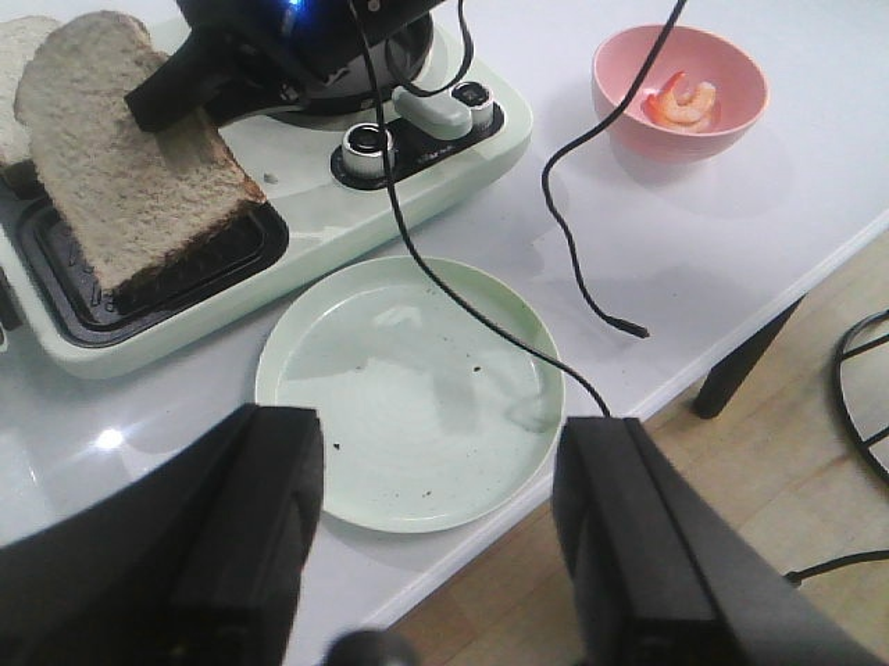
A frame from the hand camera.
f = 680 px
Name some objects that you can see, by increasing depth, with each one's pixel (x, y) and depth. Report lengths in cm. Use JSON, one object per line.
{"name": "light green plate", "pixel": [431, 421], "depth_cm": 41.3}
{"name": "pink bowl", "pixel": [742, 86], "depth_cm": 54.7}
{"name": "shrimp", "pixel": [673, 108], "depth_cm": 56.6}

